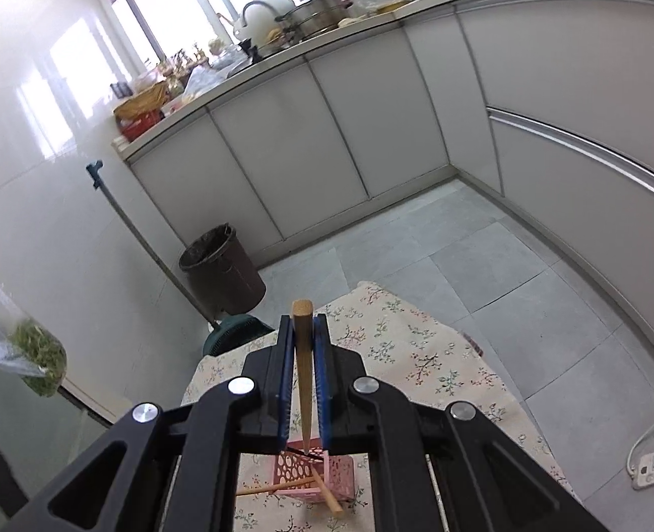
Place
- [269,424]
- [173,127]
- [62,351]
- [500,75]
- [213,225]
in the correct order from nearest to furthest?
1. [269,424]
2. [62,351]
3. [500,75]
4. [173,127]
5. [213,225]

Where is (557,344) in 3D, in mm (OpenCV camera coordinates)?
(573, 200, 597)

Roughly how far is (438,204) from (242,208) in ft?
2.682

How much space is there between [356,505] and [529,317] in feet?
2.099

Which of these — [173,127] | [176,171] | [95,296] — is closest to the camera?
[95,296]

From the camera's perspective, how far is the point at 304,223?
4.343ft

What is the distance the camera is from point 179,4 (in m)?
1.168

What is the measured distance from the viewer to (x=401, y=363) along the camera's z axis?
47.3 cm

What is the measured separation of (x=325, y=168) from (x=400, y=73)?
0.495 m

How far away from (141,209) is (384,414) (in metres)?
1.256

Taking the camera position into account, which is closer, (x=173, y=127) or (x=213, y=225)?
(x=173, y=127)

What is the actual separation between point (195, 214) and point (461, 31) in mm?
1193

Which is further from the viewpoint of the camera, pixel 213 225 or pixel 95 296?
pixel 213 225

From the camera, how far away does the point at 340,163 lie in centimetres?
119.5

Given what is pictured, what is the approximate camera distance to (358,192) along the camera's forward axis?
4.215 feet

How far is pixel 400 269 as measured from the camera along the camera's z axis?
105.5cm

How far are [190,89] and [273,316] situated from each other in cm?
92.6

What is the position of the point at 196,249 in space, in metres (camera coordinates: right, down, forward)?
(-0.543, -0.066, 1.219)

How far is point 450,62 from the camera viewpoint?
0.784 metres

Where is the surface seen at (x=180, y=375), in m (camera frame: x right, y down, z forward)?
(-0.472, 0.367, 0.892)

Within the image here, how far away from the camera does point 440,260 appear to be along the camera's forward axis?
1.002 metres

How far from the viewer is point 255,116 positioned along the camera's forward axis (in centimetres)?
103.1

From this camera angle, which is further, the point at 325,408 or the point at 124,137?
the point at 124,137
